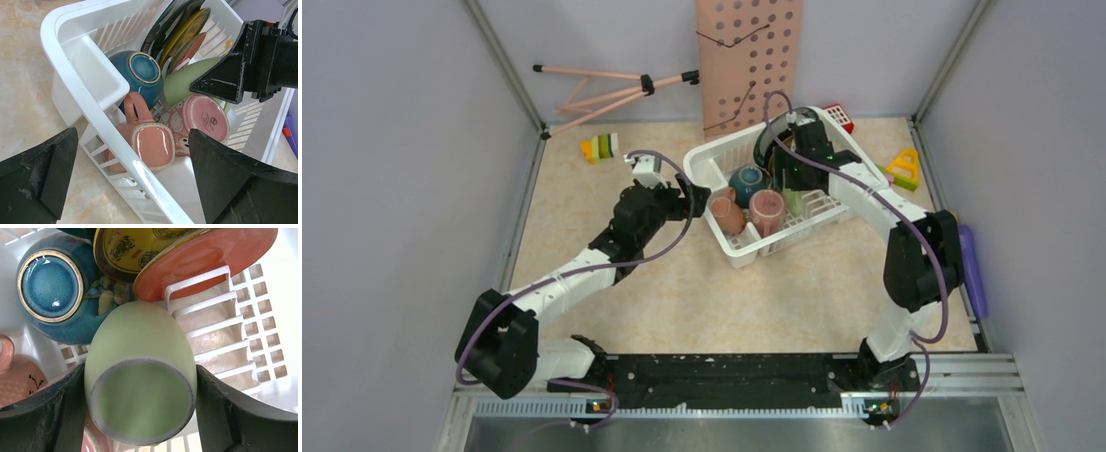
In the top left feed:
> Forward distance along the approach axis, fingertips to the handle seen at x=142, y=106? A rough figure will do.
0.08 meters.
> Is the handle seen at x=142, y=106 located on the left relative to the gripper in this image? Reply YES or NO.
NO.
